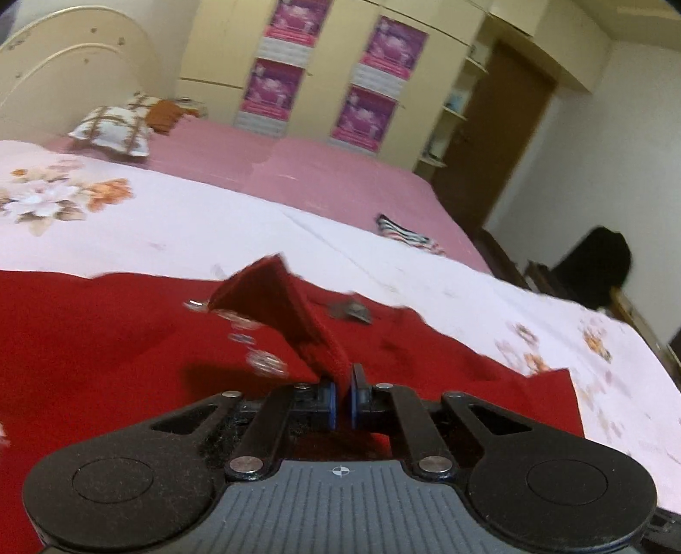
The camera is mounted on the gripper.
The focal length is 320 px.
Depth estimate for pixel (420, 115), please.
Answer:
2282 millimeters
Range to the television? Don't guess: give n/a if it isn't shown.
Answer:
n/a
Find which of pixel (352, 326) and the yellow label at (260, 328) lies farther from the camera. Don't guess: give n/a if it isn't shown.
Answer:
n/a
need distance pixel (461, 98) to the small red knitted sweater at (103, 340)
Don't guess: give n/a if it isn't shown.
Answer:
3176 millimeters
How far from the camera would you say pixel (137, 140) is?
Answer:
1051 millimeters
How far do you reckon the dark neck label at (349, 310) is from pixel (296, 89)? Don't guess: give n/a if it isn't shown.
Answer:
2385 millimeters
